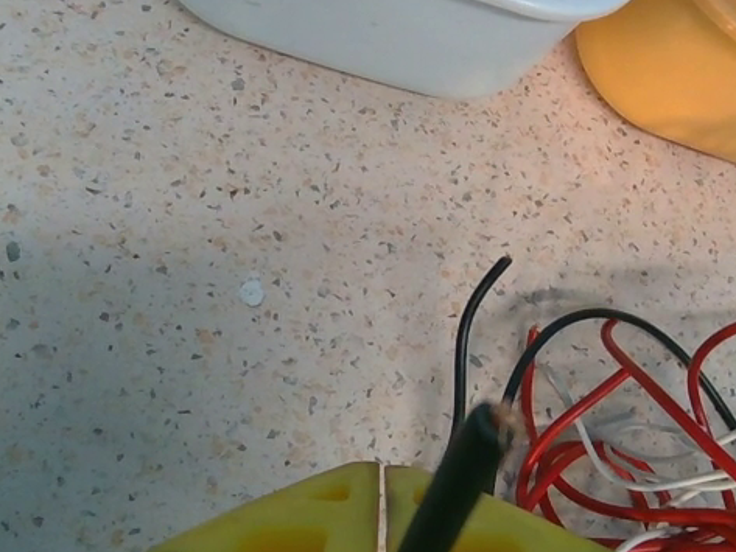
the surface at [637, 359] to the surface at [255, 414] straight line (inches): 5.2
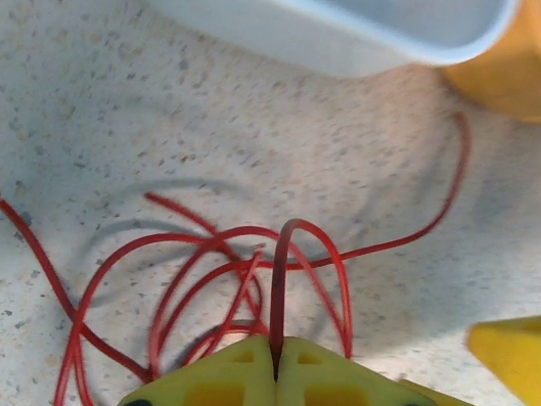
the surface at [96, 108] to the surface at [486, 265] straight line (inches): 9.1
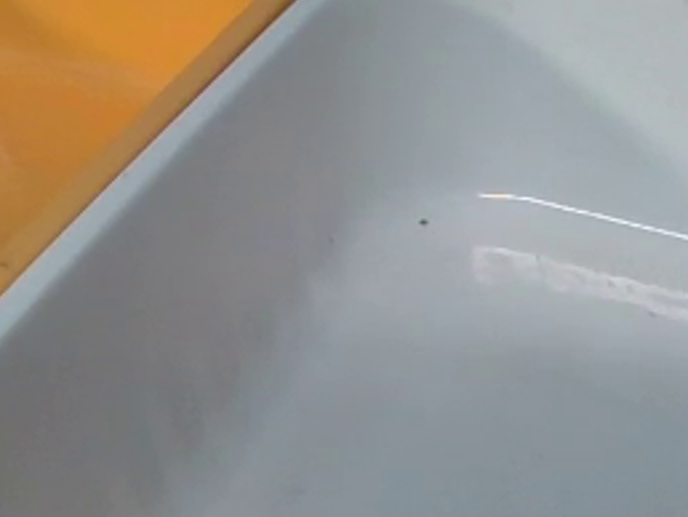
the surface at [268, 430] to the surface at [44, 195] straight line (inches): 3.9
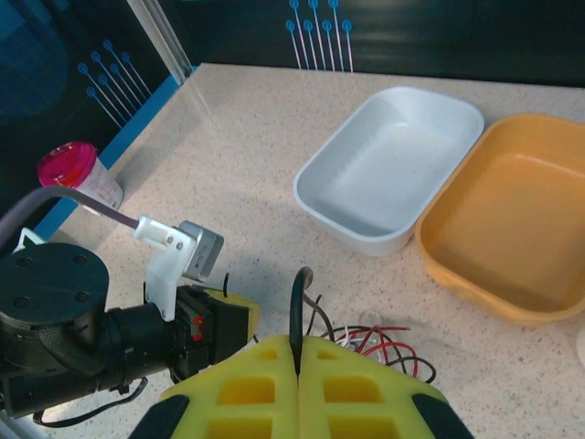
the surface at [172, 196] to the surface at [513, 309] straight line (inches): 19.9
